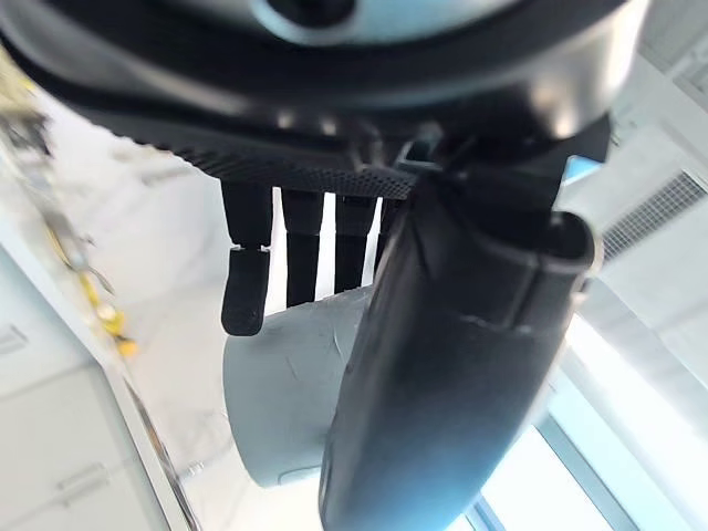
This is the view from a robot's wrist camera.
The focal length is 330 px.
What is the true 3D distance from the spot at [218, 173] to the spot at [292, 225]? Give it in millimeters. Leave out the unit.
65
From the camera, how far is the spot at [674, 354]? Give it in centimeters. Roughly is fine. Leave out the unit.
159
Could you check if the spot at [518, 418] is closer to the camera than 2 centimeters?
No.
